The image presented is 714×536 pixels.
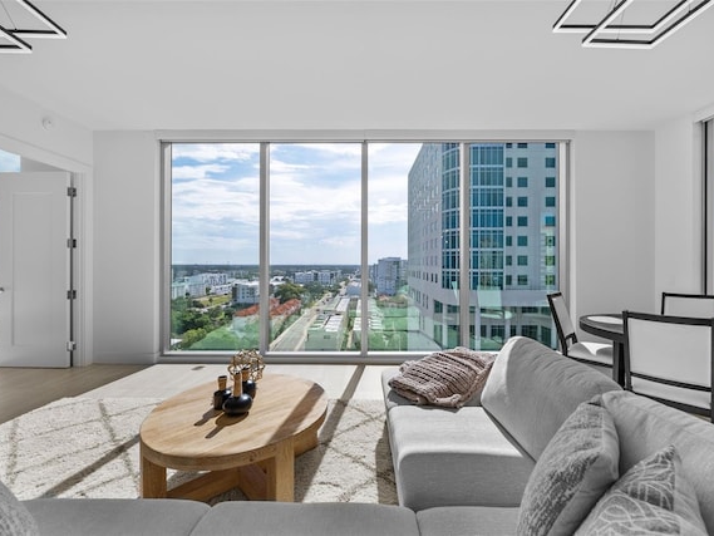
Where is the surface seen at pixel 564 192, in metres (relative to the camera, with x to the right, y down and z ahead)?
(2.57, -0.93, 4.60)

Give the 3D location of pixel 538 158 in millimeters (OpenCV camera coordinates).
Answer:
(2277, -1364, 4641)

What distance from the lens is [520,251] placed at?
462 centimetres

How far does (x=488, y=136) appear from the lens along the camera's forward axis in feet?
14.6

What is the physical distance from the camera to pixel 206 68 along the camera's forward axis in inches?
122

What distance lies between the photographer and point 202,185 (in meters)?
4.68

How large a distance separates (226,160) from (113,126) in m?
1.28

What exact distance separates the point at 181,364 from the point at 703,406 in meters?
4.70

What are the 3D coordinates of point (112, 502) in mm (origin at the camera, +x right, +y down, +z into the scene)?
(-817, 785, 1270)

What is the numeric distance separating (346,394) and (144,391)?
1.90 metres

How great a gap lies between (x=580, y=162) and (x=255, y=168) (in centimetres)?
395

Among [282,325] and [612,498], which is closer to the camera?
[612,498]

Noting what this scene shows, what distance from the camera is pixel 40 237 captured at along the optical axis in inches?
169

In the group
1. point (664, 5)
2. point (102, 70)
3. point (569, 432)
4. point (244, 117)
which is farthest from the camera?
point (244, 117)

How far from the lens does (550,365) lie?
1.65 meters

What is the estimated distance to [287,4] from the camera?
240cm

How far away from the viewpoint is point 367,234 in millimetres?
4592

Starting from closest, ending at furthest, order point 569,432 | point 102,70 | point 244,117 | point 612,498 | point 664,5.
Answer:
point 612,498, point 569,432, point 664,5, point 102,70, point 244,117

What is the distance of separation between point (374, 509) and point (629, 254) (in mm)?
4659

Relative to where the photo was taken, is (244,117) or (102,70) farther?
(244,117)

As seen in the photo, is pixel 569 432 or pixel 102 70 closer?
pixel 569 432

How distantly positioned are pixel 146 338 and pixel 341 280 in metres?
2.43

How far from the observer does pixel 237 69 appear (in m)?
3.12
